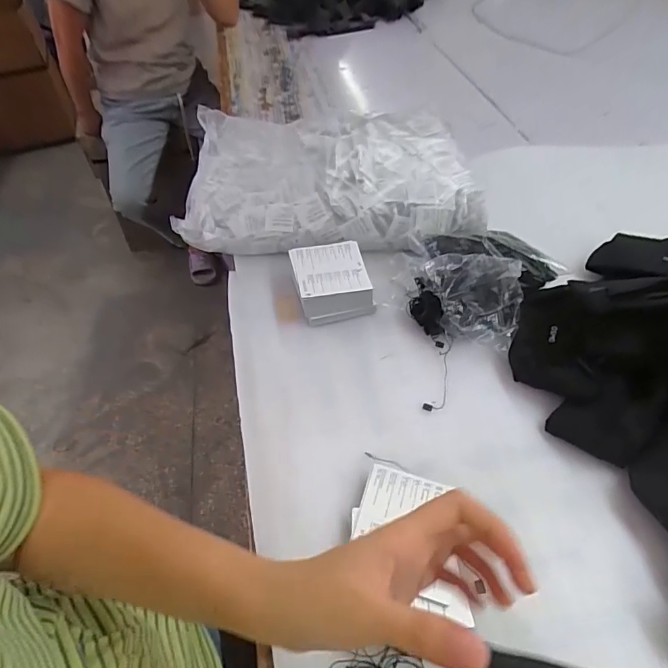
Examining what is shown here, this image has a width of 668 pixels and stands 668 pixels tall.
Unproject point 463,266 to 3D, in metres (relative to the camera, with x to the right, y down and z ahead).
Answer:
(0.158, -0.083, 0.571)

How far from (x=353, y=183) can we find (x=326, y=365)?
0.270m

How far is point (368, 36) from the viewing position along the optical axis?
137.3cm

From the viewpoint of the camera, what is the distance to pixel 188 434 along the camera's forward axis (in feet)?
4.568

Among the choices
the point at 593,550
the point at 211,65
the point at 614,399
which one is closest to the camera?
the point at 593,550

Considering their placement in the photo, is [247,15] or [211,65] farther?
[211,65]

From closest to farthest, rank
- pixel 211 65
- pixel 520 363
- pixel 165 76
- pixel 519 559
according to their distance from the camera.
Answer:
1. pixel 519 559
2. pixel 520 363
3. pixel 165 76
4. pixel 211 65

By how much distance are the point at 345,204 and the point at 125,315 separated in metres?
1.510

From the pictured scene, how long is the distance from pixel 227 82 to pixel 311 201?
0.813 meters

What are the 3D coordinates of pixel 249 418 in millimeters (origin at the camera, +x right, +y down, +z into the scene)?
(-95, 96, 529)

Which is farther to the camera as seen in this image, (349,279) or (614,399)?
(349,279)

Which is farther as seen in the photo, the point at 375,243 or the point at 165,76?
the point at 165,76

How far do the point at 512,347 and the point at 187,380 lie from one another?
1240 millimetres

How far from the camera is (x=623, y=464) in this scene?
0.463 metres

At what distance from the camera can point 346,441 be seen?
50.5 centimetres

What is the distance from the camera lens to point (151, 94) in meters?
1.350

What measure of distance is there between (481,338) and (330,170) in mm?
324

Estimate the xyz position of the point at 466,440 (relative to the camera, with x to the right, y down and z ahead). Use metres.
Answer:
(0.140, 0.113, 0.497)

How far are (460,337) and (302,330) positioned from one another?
0.199 meters

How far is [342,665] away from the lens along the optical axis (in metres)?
0.362

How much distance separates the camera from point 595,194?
0.769 meters

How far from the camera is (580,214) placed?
762 mm

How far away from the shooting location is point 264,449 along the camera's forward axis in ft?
1.674
